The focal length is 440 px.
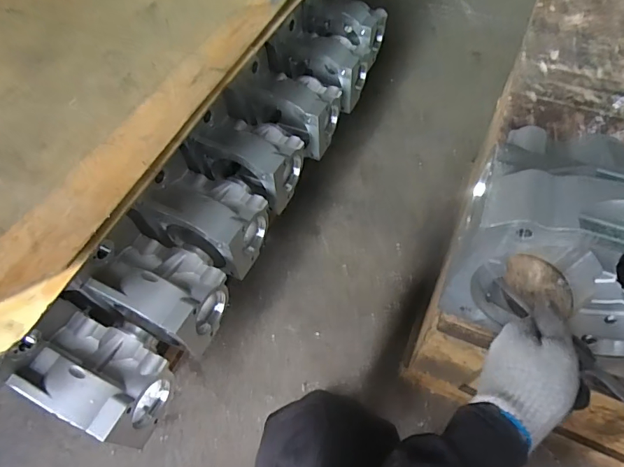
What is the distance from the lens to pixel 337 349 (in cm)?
92.8

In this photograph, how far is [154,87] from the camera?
0.616 metres

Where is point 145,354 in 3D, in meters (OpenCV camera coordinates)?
(-0.246, 0.178, 0.648)

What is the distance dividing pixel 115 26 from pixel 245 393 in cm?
70.4

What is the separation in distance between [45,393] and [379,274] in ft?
2.214

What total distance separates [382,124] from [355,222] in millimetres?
339

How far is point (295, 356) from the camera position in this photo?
0.919 m

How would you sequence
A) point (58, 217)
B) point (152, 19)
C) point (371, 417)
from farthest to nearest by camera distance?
point (152, 19)
point (58, 217)
point (371, 417)

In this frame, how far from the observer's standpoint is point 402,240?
1054 millimetres

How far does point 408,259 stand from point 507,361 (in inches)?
26.84

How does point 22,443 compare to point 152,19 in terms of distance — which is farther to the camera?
point 22,443

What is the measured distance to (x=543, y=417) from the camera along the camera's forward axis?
314 mm

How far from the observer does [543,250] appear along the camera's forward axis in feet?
1.538

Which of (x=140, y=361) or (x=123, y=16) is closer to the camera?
(x=140, y=361)

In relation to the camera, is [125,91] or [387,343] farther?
[387,343]

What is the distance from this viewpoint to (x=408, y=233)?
1.068m

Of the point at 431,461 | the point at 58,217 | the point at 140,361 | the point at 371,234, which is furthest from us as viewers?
the point at 371,234

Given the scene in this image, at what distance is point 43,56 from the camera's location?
68.0 cm

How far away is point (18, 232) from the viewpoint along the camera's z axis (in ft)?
1.629

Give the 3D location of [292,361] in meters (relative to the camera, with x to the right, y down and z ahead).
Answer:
(-0.041, 0.266, 0.915)

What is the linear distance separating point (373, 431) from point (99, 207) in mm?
385

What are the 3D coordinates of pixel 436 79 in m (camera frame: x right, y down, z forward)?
(0.377, -0.469, 1.336)

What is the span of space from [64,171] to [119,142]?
0.076 metres
